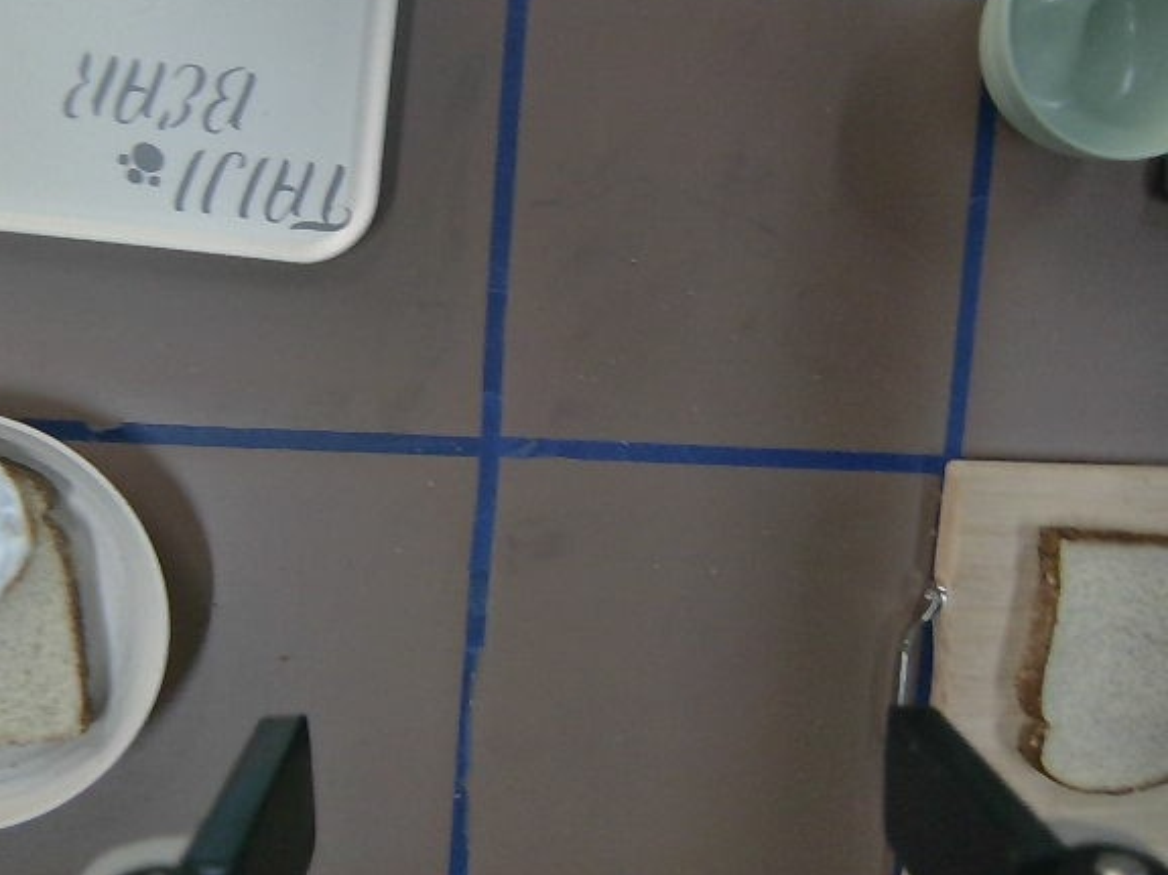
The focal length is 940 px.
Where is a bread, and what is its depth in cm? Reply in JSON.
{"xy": [1093, 675], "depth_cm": 47.8}
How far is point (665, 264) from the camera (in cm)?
45.9
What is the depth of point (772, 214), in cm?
46.1
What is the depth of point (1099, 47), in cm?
45.0
